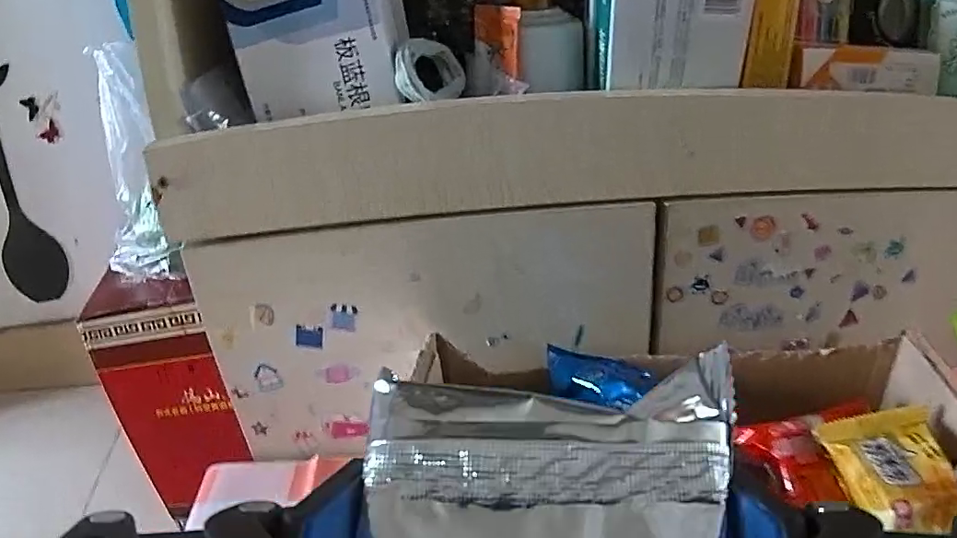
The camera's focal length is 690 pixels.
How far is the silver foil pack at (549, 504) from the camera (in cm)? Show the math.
Real span ≈ 6.8 cm
Opposite edges: (367, 520), (727, 489)
Apparent span = √((727 − 367)² + (520 − 489)²) = 361 px
Distance = focal length × real span / apparent span = 690 × 6.8 / 361 = 13.0 cm
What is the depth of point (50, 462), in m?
0.769
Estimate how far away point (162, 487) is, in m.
0.646
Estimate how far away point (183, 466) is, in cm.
63.7
